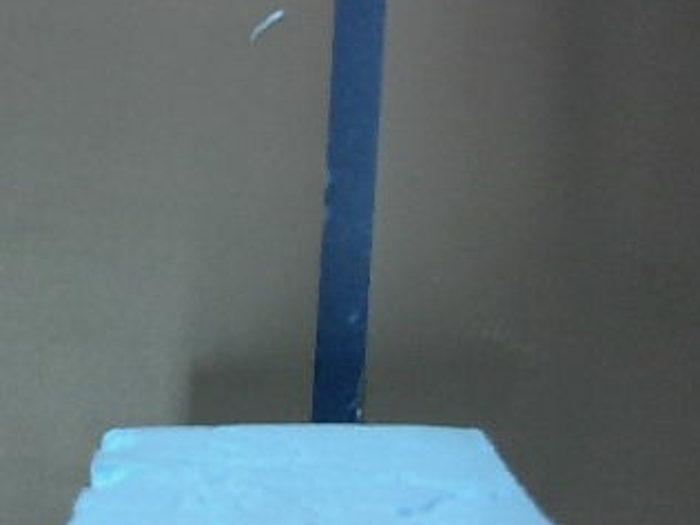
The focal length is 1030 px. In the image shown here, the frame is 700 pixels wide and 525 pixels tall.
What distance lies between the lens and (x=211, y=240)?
20.1 centimetres

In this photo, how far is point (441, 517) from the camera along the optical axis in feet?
0.428

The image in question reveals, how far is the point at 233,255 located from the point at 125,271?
0.86 inches

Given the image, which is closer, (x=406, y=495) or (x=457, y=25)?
(x=406, y=495)

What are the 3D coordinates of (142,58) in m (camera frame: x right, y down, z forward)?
(-0.040, -0.040, 0.199)

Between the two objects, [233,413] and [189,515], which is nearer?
[189,515]

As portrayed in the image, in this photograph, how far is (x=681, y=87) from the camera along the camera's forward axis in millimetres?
206

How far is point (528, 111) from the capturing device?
0.669 ft

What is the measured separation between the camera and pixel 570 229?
0.206m

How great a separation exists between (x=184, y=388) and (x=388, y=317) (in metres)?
0.043

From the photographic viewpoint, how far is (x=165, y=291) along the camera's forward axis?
0.201 metres

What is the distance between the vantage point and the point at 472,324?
0.673 ft

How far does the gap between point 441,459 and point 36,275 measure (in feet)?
0.307

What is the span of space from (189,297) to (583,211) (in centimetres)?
7.8

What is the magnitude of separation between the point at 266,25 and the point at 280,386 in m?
0.071

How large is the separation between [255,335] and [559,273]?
6.0 cm

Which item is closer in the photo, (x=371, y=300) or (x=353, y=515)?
(x=353, y=515)

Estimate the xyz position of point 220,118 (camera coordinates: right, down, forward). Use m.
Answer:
(-0.025, -0.028, 0.200)

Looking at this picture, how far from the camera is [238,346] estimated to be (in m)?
0.202

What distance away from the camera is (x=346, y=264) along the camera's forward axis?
0.666 ft

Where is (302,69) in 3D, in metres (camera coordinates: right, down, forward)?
(-0.009, -0.037, 0.201)
